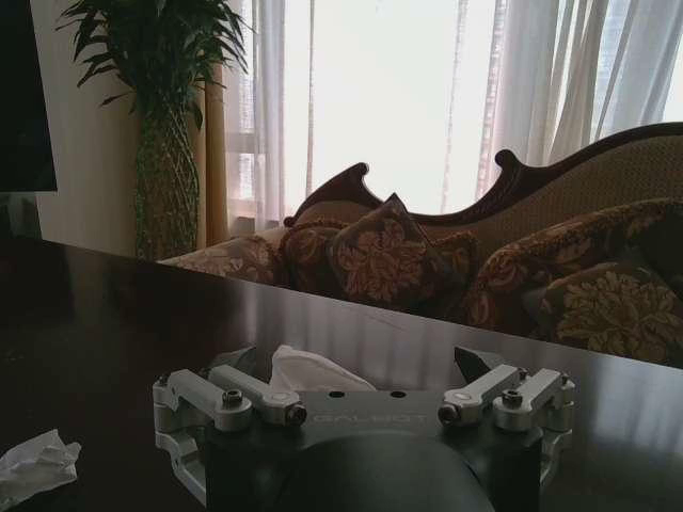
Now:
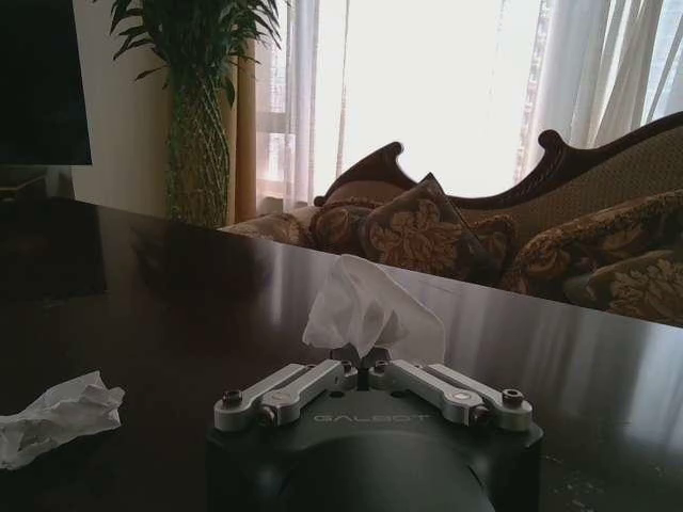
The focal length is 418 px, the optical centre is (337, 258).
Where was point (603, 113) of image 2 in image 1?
[555, 132]
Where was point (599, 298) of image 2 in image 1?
[554, 310]
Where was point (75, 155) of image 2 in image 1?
[39, 181]
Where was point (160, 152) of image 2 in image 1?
[129, 174]
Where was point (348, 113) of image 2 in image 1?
[316, 133]
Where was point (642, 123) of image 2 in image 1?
[591, 140]
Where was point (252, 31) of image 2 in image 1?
[218, 56]
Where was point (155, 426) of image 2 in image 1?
[109, 476]
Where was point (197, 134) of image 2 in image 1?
[166, 159]
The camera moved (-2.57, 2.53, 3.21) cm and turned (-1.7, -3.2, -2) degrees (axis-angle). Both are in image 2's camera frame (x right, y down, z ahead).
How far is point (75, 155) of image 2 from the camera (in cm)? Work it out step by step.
In image 1: (39, 181)
Lens distortion: small
With the camera's turn undone = (39, 181) rotated by (1.7, 3.2, 2) degrees = (74, 162)
Shift in y = 162 - 155 = 7 px, too small to triangulate
Depth by eye ≈ 200.0 cm
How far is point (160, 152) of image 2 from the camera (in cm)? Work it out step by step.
In image 1: (129, 174)
Lens distortion: small
With the camera's turn undone = (129, 174) rotated by (1.7, 3.2, 2) degrees = (159, 157)
Shift in y = 157 - 152 = 5 px, too small to triangulate
Depth by eye ≈ 267.6 cm
